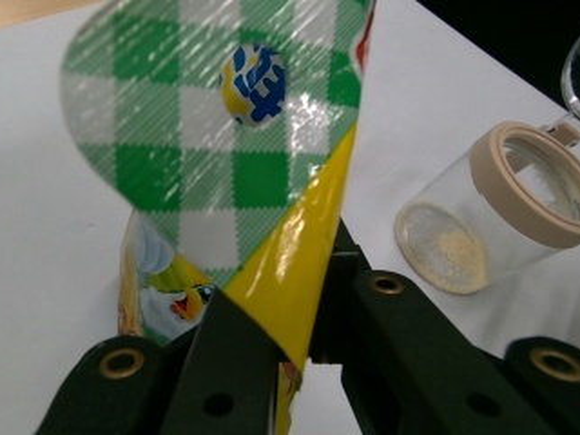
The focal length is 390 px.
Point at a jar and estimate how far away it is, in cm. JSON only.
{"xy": [512, 207], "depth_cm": 20.7}
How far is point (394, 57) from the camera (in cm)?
41.9
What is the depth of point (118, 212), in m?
0.229
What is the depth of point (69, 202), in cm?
22.3
